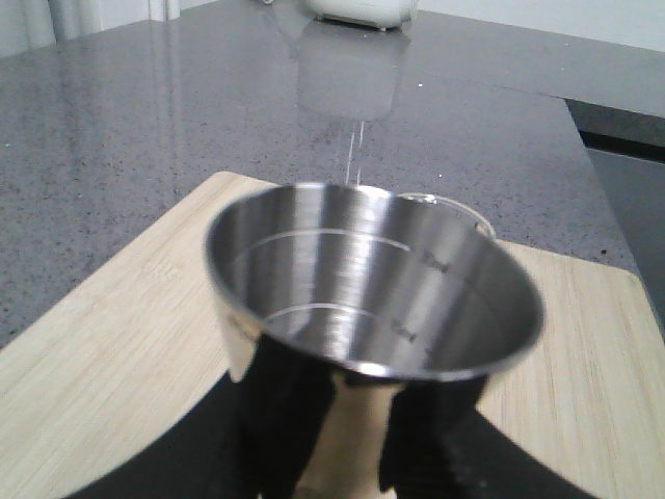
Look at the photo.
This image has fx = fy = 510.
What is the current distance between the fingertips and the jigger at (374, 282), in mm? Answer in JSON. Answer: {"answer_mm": 29}
